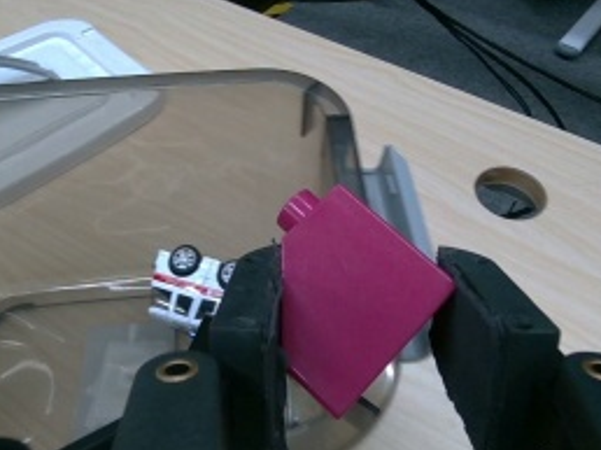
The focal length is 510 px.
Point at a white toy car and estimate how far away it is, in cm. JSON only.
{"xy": [189, 276], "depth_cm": 25.8}
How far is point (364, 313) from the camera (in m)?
0.09
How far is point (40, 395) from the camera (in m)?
0.27
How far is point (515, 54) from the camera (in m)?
1.52
